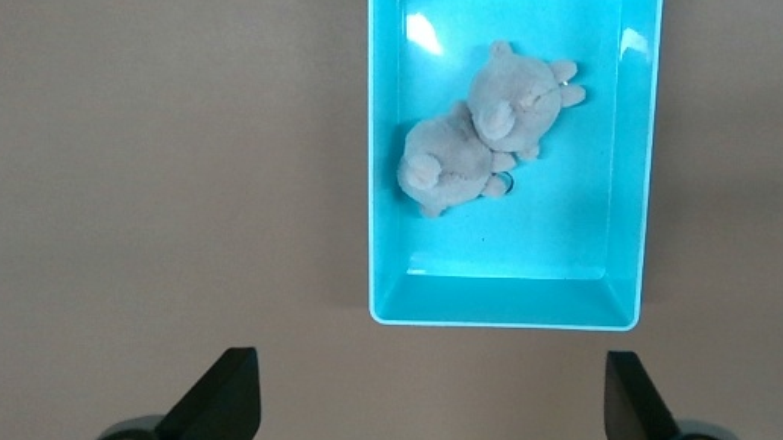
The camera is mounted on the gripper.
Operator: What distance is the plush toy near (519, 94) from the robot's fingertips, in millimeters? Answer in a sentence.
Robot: The plush toy near (519, 94) lies roughly 377 mm from the fingertips.
